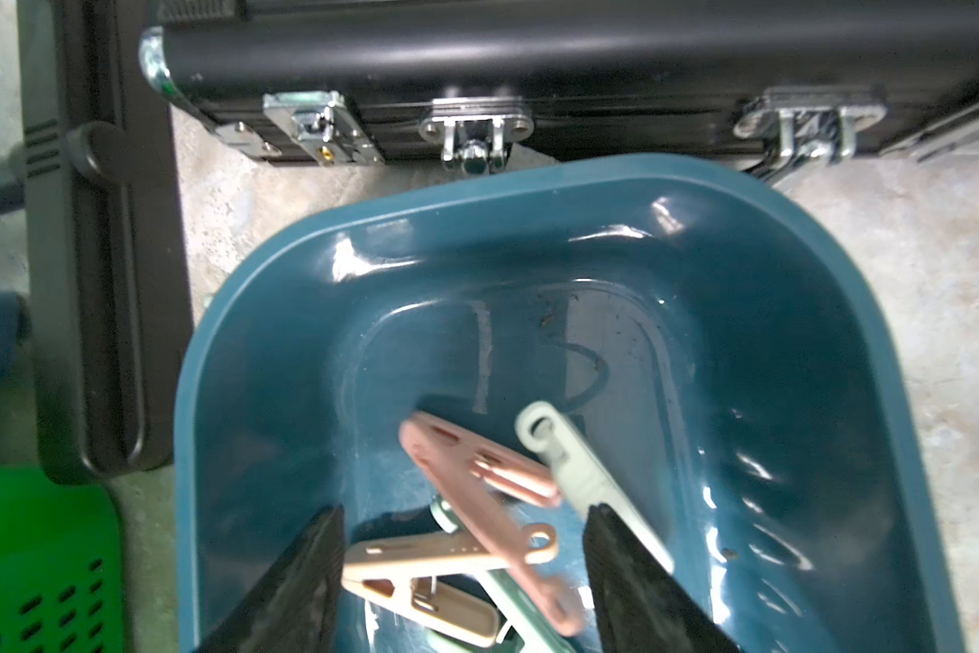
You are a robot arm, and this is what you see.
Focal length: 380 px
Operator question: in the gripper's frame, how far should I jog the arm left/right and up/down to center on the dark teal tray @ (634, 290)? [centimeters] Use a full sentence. To line the gripper up with the dark teal tray @ (634, 290) in its own frame, it should move 6.5cm right and 2.9cm up.
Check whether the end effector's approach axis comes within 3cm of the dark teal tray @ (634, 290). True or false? False.
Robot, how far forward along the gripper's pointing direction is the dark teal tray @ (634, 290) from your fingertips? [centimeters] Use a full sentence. The gripper's remaining advance to be level with the dark teal tray @ (634, 290) is 6.9cm.
